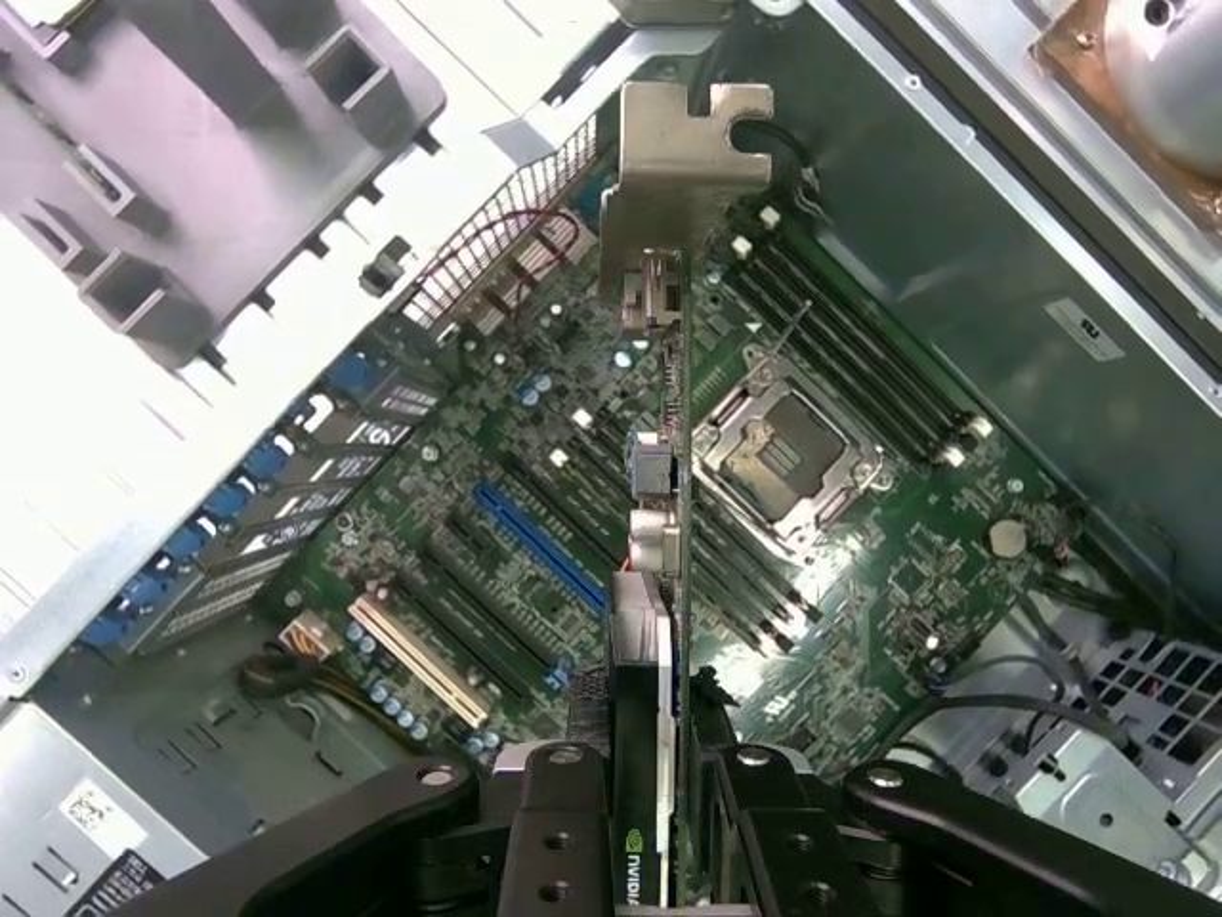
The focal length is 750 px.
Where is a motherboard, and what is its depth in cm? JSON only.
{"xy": [875, 524], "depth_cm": 38.3}
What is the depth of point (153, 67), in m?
0.38
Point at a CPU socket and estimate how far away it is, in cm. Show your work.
Location: (783, 453)
Edge pixels: (722, 401), (841, 512)
Apparent size = sqrt((841 - 722)^2 + (512 - 401)^2) = 163 px
Actual size ≈ 8.2 cm
Depth = focal length * actual size / apparent size = 750 * 8.2 / 163 = 37.7 cm
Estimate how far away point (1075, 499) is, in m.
0.38
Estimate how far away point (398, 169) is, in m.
0.39
